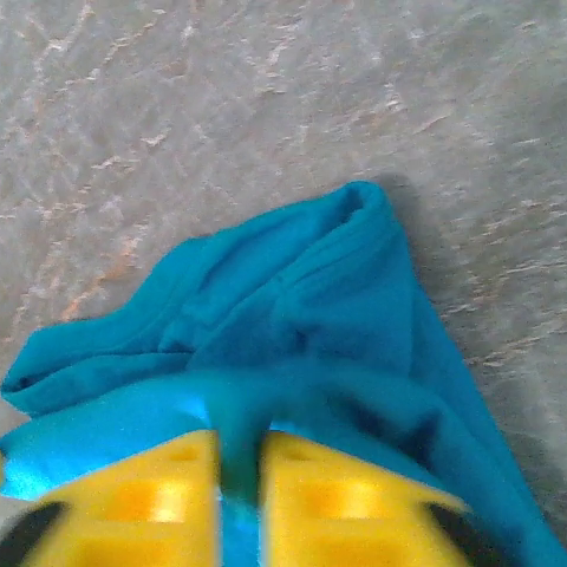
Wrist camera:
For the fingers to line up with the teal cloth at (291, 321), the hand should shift 1.7 cm to the right.
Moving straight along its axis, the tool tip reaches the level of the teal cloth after 7.0 cm.
